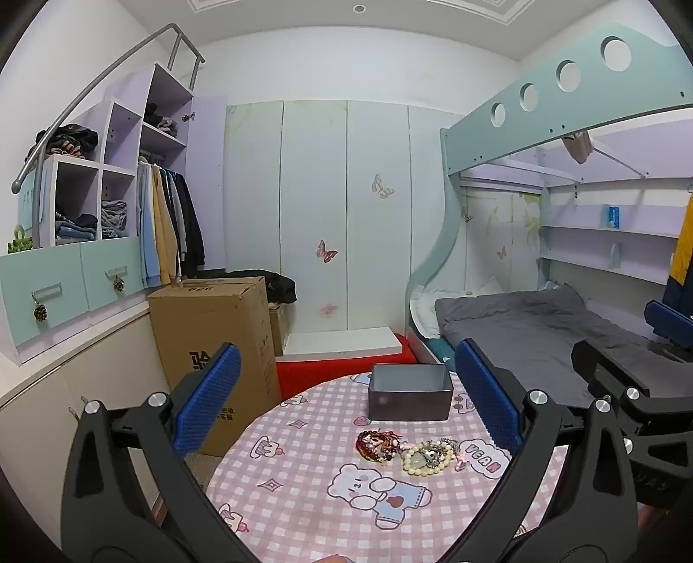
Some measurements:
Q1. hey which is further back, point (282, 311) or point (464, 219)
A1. Point (464, 219)

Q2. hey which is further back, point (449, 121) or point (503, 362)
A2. Point (449, 121)

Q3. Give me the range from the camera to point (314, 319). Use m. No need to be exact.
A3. About 1.6m

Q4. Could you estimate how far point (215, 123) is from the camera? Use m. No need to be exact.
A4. About 1.3m

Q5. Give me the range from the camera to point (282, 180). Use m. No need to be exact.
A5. About 1.5m

